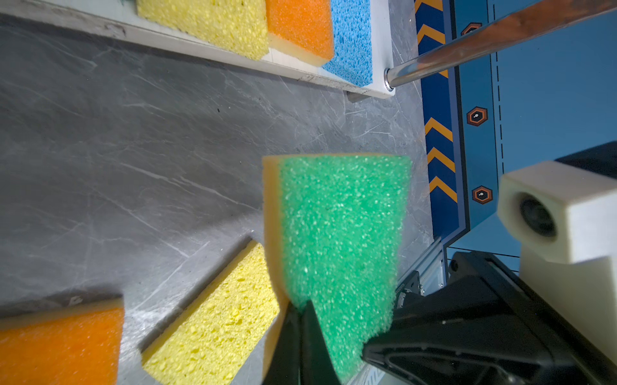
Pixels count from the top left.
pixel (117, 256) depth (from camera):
159 millimetres
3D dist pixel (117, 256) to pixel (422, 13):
837 millimetres
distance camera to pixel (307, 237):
89 millimetres
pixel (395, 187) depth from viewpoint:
110 millimetres
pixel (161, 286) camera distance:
177 millimetres
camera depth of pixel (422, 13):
613 millimetres
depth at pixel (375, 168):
104 millimetres
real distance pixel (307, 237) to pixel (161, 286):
157 millimetres
